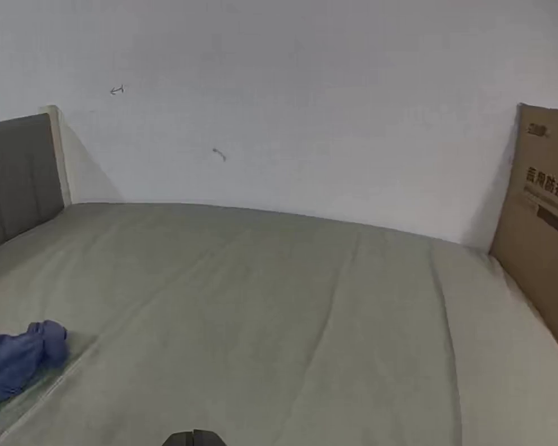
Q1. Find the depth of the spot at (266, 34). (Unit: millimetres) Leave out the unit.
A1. 844

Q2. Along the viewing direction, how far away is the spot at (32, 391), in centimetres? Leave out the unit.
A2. 26.4

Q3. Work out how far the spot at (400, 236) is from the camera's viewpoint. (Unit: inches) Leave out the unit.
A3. 36.6

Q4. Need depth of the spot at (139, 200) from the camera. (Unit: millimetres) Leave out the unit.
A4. 1032

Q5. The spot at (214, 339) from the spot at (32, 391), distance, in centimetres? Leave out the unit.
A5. 25.8

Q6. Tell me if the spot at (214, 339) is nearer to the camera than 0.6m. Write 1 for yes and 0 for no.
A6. 1

